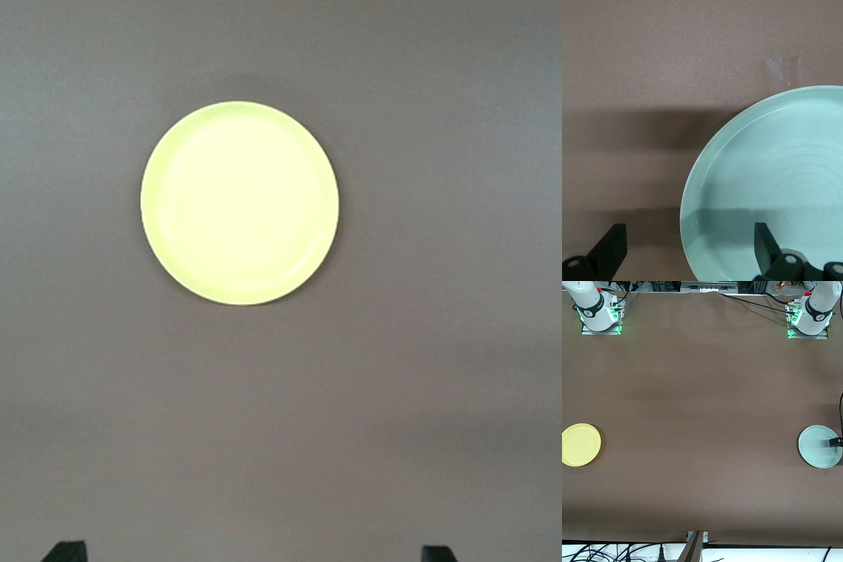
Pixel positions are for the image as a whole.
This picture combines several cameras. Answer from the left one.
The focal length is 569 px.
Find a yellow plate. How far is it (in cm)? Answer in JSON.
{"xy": [240, 202], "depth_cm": 54.5}
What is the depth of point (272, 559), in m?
0.634
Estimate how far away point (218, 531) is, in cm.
62.7
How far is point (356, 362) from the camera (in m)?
0.583
